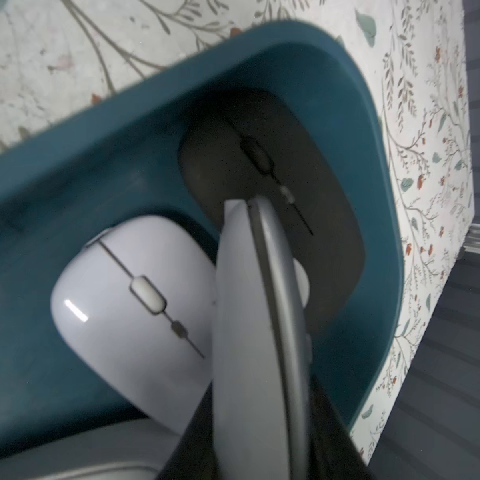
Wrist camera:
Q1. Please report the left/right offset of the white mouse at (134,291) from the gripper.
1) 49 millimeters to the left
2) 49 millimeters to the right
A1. 1

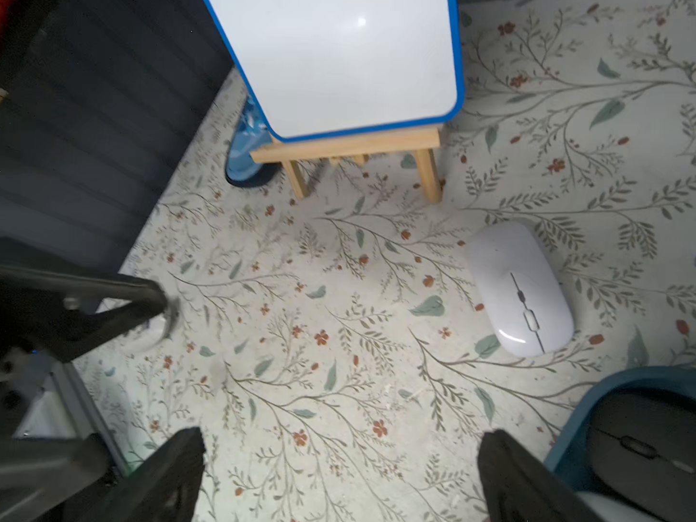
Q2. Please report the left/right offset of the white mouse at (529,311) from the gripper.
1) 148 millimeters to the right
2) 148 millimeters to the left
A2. 1

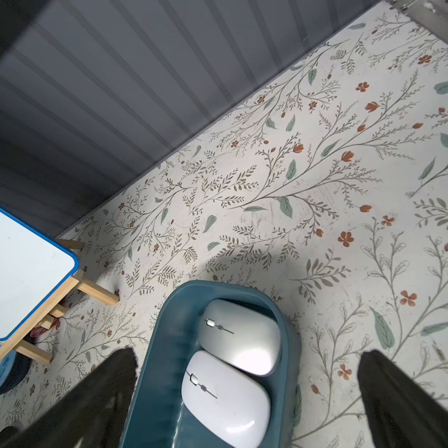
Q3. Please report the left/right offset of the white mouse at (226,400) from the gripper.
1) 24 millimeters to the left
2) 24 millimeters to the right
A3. 1

